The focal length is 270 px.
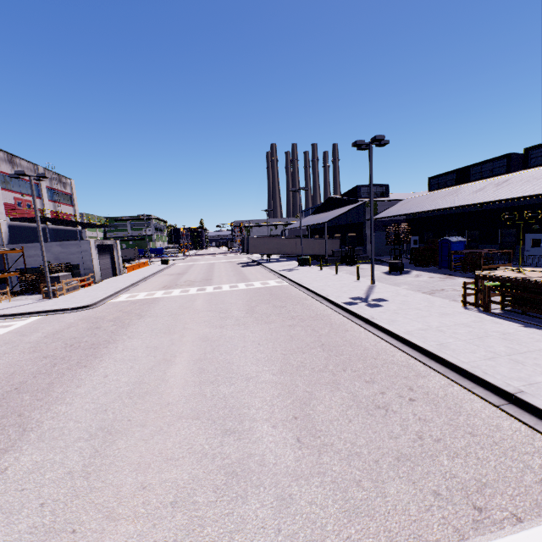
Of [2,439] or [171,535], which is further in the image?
[2,439]

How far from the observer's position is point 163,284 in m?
28.6

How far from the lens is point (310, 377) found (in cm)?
789

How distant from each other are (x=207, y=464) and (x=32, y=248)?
34121 millimetres

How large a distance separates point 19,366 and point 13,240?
27802 mm

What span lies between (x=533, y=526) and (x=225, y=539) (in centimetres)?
419

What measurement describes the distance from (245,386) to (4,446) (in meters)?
5.36

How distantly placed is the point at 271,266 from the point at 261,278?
342 inches

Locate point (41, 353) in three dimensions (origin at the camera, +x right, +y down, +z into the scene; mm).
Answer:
(-9445, 3392, 11133)

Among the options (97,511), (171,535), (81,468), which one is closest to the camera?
(171,535)

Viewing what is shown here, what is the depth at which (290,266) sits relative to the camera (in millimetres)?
35094

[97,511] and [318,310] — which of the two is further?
[318,310]

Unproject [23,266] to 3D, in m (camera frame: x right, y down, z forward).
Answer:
(-26.14, -0.49, 28.59)

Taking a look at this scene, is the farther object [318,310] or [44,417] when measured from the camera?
[318,310]

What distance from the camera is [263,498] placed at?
4.31 m

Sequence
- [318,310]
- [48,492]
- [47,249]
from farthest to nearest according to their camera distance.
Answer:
[47,249]
[318,310]
[48,492]

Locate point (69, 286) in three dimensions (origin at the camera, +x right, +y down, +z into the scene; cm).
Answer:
(-1830, 142, 2455)

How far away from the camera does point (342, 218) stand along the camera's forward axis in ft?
144

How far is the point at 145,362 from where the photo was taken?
380 inches

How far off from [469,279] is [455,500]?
19730mm

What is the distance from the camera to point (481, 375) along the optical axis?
270 inches

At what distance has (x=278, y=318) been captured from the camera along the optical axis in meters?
13.9

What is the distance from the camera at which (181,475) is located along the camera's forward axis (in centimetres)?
483
